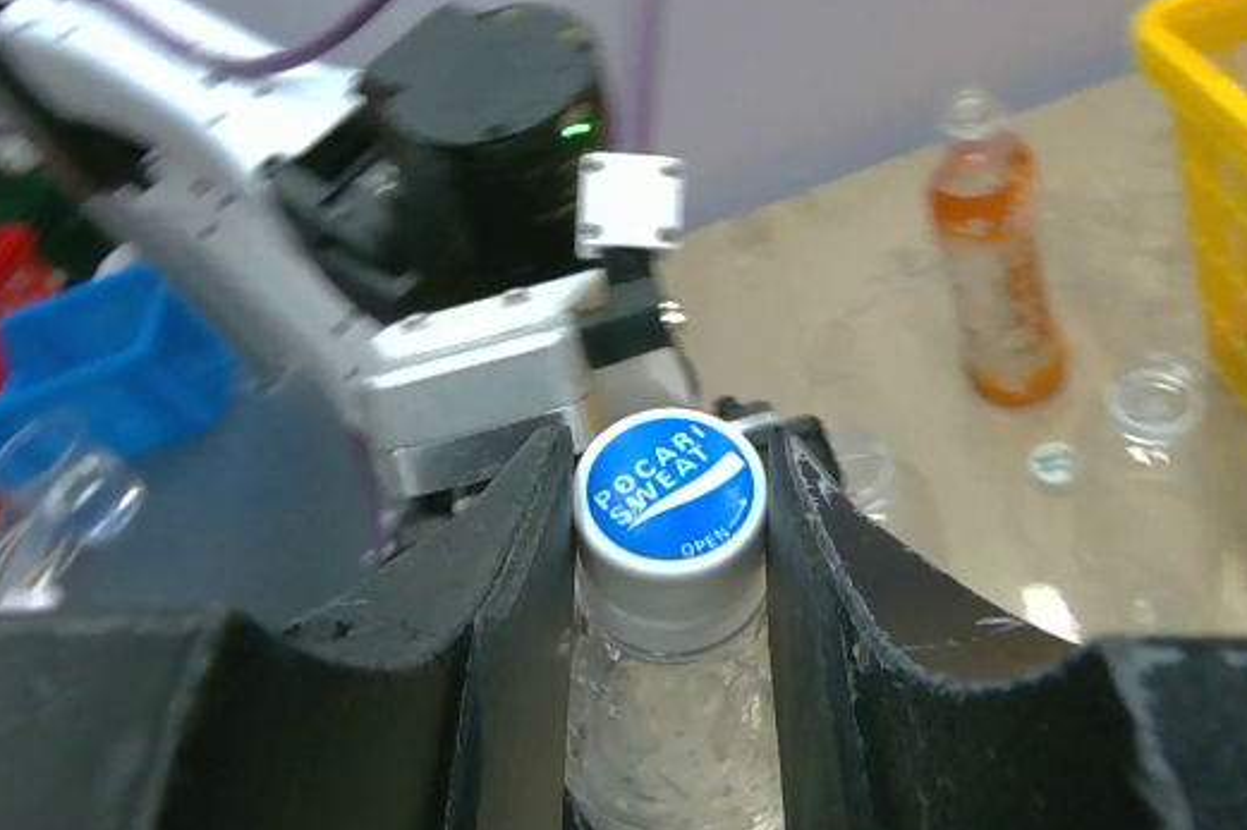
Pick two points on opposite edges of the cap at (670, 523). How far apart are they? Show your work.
True span ≈ 3.5 cm
Edges: (670, 410), (670, 654)
Apparent span = 654 - 410 = 244 px
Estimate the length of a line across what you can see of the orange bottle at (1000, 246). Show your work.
True span ≈ 4.8 cm
Edges: (944, 256), (1034, 241)
Apparent span = √((1034 - 944)² + (256 - 241)²) = 91 px
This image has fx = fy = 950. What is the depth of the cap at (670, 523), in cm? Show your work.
Depth = focal length · true span / apparent span = 950 · 3.5 / 244 = 13.6 cm
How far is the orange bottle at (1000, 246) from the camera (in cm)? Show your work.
Depth = focal length · true span / apparent span = 950 · 4.8 / 91 = 50.1 cm
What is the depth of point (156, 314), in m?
0.833
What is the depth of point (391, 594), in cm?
8.1
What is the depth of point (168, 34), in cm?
36.6
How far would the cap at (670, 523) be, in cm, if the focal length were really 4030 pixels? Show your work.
Depth = focal length · true span / apparent span = 4030 · 3.5 / 244 = 57.8 cm
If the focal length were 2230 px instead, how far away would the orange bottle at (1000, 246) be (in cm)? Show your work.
Depth = focal length · true span / apparent span = 2230 · 4.8 / 91 = 117.6 cm
